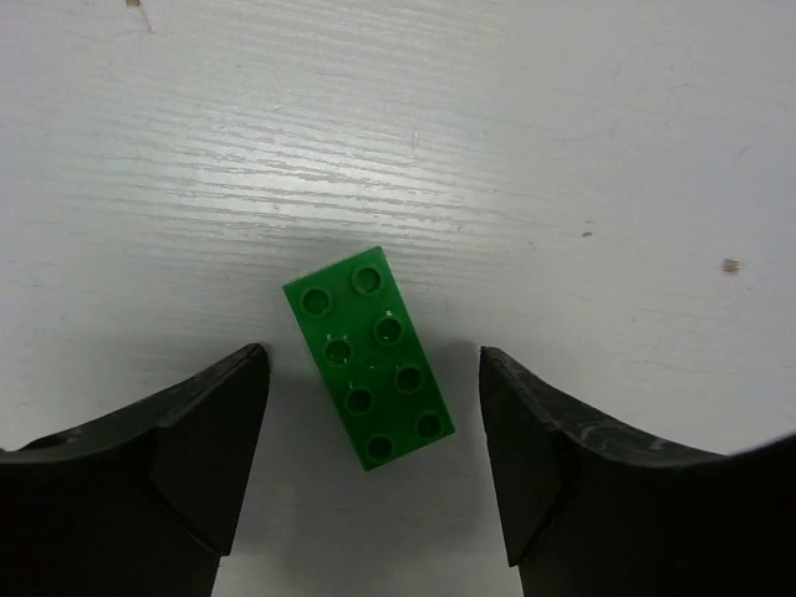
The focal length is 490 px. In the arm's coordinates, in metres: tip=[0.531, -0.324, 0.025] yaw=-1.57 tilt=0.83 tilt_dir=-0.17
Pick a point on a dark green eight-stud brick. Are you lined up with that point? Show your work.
Dark green eight-stud brick: at (367, 357)
Where the gripper would land, going straight down: (371, 358)
Offset right in the image ≈ -0.002 m
Offset up in the image ≈ 0.001 m
Image right, in the arm's axes = (cos(yaw), sin(yaw)) = (cos(-1.57), sin(-1.57)) = (0.001, -1.000)
Image up, in the arm's axes = (-sin(yaw), cos(yaw)) = (1.000, 0.001)
Move = offset right · image right + offset up · image up = -0.002 · (0.001, -1.000) + 0.001 · (1.000, 0.001) = (0.001, 0.002) m
New position = tip + move = (0.531, -0.324) + (0.001, 0.002) = (0.532, -0.322) m
Length of the move = √(0.001² + 0.002²) = 0.002 m
Lined up (within 0.02 m)? 0.002 < 0.02, so yes
